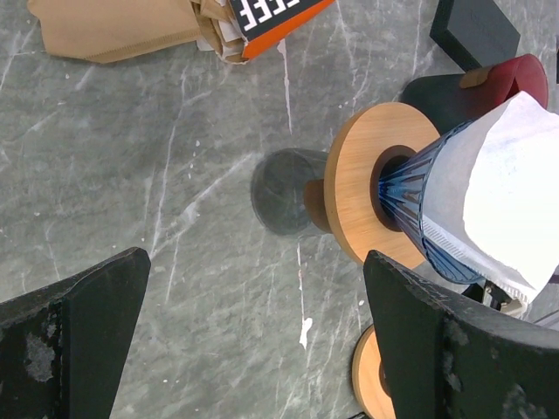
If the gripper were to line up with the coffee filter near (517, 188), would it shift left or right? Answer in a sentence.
To center on the coffee filter near (517, 188), the arm must translate right.
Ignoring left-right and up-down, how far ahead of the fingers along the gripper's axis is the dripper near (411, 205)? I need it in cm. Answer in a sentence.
Counting only the direction the gripper points, the dripper near (411, 205) is ahead of the jaw tips by 5.4 centimeters.
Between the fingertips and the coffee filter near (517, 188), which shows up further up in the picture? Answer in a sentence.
The coffee filter near (517, 188) is further up in the picture.
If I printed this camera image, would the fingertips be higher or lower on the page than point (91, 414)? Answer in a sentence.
The fingertips are higher in the camera image.
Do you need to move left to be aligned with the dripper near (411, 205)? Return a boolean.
false
